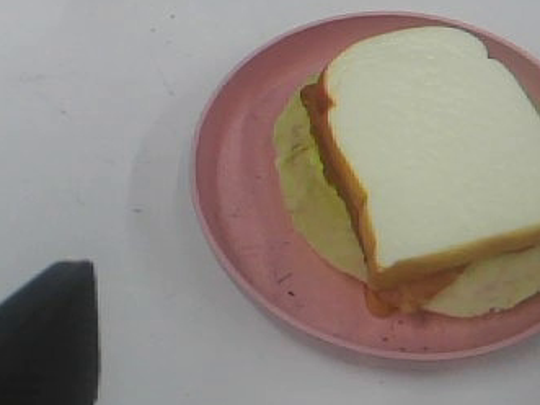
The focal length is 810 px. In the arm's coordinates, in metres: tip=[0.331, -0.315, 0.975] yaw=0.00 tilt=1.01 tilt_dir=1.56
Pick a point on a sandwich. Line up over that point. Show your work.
Sandwich: at (428, 178)
Spot straight below the gripper: below the picture
Error right in the picture ≈ 0.054 m
Error up in the picture ≈ 0.148 m
Picture right, in the arm's axes = (cos(yaw), sin(yaw)) = (cos(0.00), sin(0.00)) = (1.000, 0.000)
Picture up, in the arm's axes = (-sin(yaw), cos(yaw)) = (0.000, 1.000)
Move = error right × picture right + error up × picture up = 0.054 × (1.000, 0.000) + 0.148 × (0.000, 1.000) = (0.054, 0.148) m
New position = tip + move = (0.331, -0.315) + (0.054, 0.148) = (0.385, -0.167) m
Length of the move = √(0.054² + 0.148²) = 0.158 m
Already lined up (within 0.02 m)? 0.158 ≥ 0.02, so no
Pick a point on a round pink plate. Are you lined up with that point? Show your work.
Round pink plate: at (261, 252)
Spot straight below the gripper: below the picture
Error right in the picture ≈ -0.021 m
Error up in the picture ≈ 0.133 m
Picture right, in the arm's axes = (cos(yaw), sin(yaw)) = (cos(0.00), sin(0.00)) = (1.000, 0.000)
Picture up, in the arm's axes = (-sin(yaw), cos(yaw)) = (0.000, 1.000)
Move = error right × picture right + error up × picture up = -0.021 × (1.000, 0.000) + 0.133 × (0.000, 1.000) = (-0.021, 0.133) m
New position = tip + move = (0.331, -0.315) + (-0.021, 0.133) = (0.310, -0.182) m
Length of the move = √((-0.021)² + 0.133²) = 0.135 m
Lined up (within 0.02 m)? 0.135 ≥ 0.02, so no
